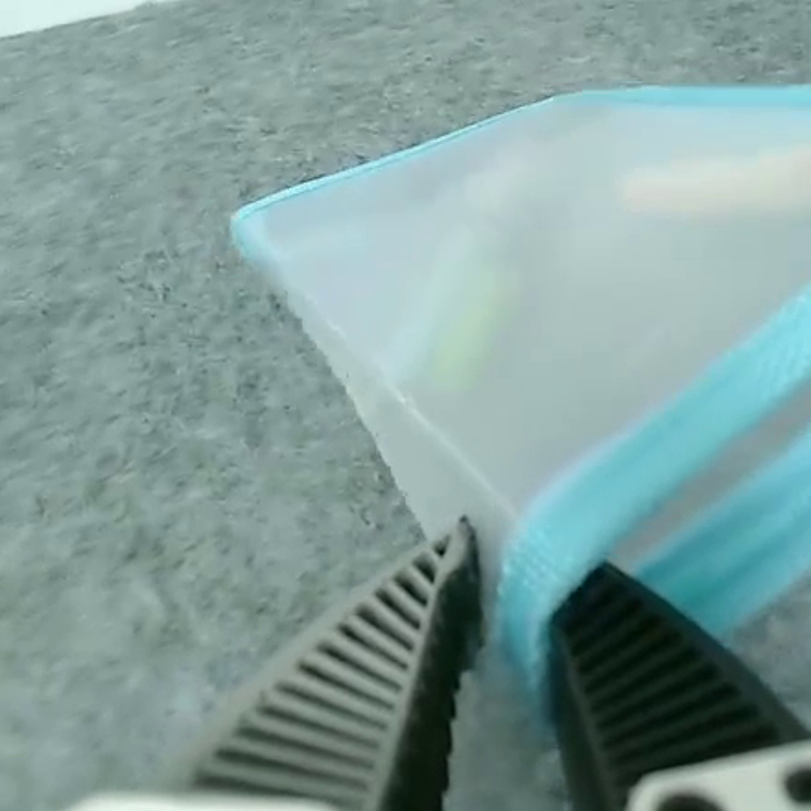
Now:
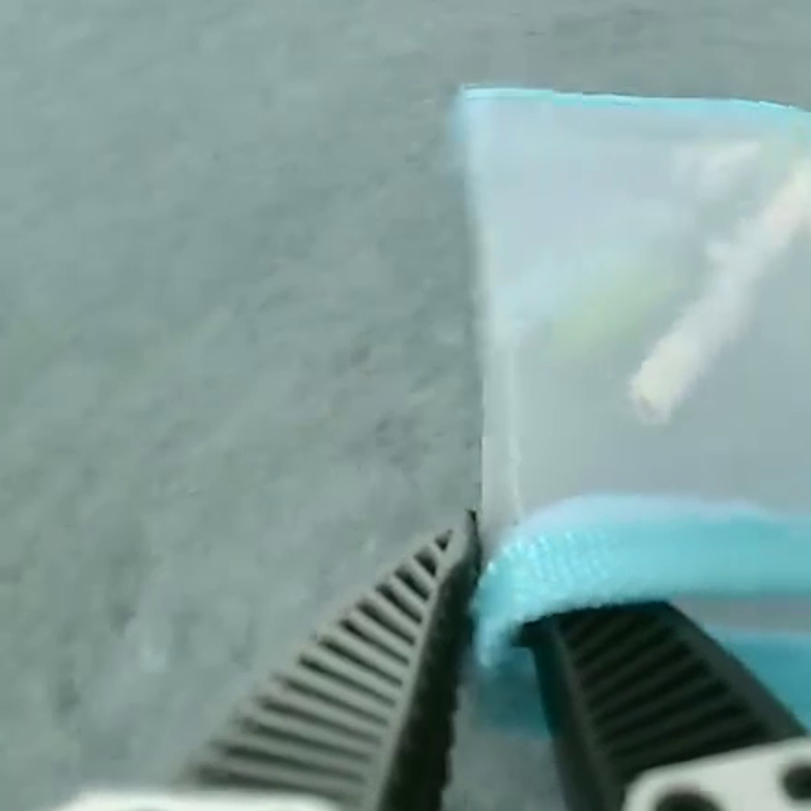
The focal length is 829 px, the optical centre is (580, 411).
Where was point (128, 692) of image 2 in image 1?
out of view
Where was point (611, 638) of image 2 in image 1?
on the gripper
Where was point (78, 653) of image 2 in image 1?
out of view
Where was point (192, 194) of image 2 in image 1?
out of view
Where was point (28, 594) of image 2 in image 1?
out of view
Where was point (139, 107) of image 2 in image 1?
out of view
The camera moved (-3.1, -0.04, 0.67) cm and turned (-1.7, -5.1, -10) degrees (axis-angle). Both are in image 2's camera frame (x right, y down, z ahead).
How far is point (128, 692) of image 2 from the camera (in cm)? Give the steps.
Match in image 1: out of view, so can't triangulate
Estimated depth: about 17.7 cm
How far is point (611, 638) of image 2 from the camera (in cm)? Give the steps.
Match in image 1: it moves with the camera, so can't triangulate
Estimated depth: about 10.4 cm
